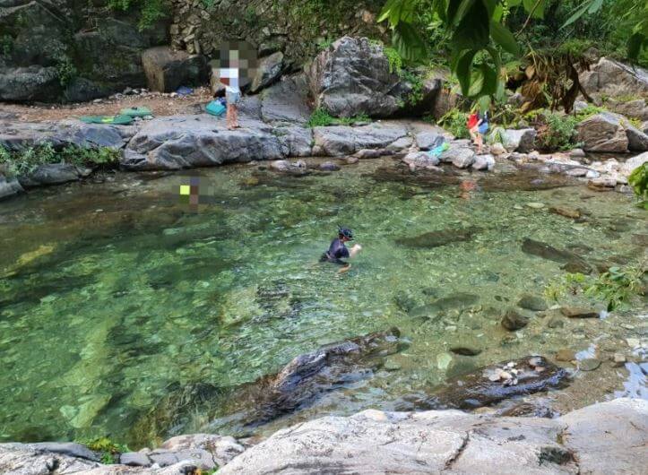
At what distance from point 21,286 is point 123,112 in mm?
7240

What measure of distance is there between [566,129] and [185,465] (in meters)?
12.1

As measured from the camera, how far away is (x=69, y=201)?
8617 mm

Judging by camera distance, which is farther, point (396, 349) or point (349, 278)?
point (349, 278)

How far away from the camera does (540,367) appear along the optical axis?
421 cm

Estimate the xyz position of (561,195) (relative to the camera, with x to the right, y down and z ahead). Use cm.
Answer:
(439, -77, 915)

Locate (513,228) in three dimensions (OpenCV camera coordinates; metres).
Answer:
(2.92, -0.13, 7.63)

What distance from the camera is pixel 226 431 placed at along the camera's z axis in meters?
3.62

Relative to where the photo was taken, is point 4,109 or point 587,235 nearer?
point 587,235

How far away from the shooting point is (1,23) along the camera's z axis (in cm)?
1242

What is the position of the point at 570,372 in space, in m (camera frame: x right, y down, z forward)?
(2.09, 1.15, 4.20)

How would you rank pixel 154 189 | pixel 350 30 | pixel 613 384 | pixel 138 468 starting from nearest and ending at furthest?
1. pixel 138 468
2. pixel 613 384
3. pixel 154 189
4. pixel 350 30

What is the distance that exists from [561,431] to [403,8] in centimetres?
209

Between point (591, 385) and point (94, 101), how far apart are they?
527 inches

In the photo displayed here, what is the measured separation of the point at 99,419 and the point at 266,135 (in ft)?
27.9

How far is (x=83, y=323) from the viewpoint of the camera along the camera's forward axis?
5.11 m

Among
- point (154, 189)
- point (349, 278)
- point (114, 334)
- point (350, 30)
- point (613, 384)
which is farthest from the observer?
point (350, 30)

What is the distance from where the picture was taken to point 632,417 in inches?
93.7

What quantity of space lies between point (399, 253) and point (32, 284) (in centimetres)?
461

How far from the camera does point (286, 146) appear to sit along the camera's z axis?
1159 cm

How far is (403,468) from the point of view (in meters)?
1.72

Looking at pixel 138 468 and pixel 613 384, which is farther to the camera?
pixel 613 384

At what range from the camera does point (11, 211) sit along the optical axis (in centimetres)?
816
